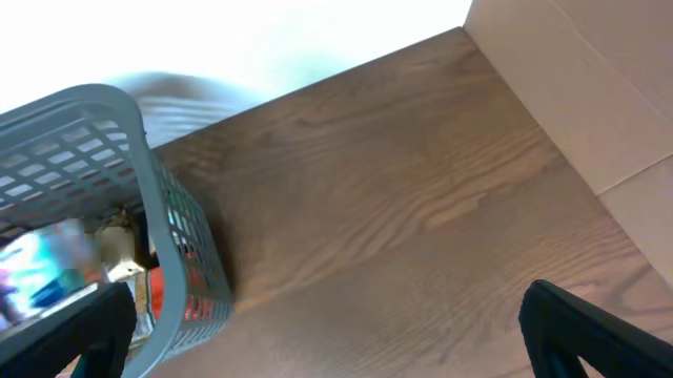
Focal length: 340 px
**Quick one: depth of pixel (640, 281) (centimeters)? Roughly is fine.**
50 centimeters

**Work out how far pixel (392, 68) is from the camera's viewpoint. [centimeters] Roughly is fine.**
68 centimeters

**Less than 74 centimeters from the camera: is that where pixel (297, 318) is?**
yes

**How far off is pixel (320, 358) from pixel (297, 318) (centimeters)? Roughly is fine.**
7 centimeters

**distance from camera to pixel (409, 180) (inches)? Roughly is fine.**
23 inches

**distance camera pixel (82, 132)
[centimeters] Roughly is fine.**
39 centimeters

